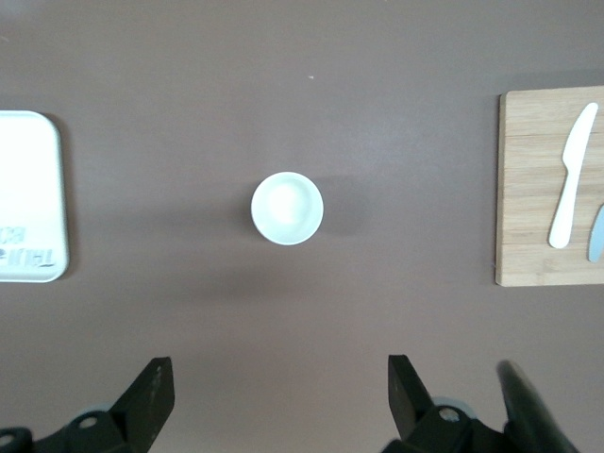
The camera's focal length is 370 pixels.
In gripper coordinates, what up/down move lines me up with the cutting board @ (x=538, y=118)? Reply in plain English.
The up/down move of the end effector in its own frame that lines it up with the cutting board @ (x=538, y=118) is 158 millimeters up.
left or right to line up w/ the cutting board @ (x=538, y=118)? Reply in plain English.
Compared with the jaws, the cutting board @ (x=538, y=118) is off to the right.
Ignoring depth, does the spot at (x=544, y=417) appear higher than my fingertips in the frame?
No.
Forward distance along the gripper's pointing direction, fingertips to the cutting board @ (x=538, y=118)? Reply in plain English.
To be level with the cutting board @ (x=538, y=118), the gripper must still advance 283 millimeters.
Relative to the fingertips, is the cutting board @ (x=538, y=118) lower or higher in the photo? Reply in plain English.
The cutting board @ (x=538, y=118) is higher in the photo.
